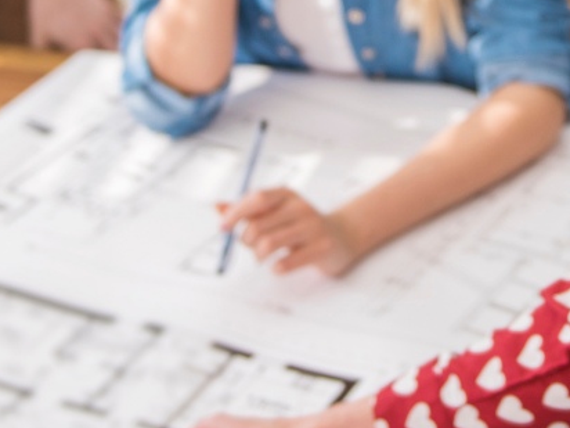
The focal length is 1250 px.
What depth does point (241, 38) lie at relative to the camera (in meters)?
1.44

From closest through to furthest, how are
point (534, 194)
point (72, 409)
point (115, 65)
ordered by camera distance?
point (72, 409) < point (534, 194) < point (115, 65)

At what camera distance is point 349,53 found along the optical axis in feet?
4.47

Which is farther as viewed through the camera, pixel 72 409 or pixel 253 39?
pixel 253 39

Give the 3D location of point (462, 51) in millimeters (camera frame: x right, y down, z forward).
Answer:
(191, -174, 1325)

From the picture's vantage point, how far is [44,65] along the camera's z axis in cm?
138

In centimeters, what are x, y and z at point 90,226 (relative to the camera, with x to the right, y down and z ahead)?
(-18, 1, 115)

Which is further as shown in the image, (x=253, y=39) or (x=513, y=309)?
(x=253, y=39)

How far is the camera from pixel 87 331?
3.40ft

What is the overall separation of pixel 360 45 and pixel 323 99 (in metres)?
0.08

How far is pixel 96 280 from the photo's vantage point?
109 cm

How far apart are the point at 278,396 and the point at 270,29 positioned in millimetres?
576

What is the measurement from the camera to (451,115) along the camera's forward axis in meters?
1.27

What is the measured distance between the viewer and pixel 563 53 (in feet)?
4.13

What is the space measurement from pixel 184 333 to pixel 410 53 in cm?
47

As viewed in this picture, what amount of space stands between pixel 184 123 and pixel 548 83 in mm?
366

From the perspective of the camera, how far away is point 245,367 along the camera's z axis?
3.22 feet

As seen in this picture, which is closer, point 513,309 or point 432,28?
point 513,309

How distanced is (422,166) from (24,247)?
363 mm

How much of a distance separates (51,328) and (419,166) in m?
0.35

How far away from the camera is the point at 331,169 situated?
3.93ft

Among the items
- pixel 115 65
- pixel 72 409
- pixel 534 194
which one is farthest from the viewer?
pixel 115 65

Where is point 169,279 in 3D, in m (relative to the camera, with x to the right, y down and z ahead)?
(-0.10, 0.06, 1.08)
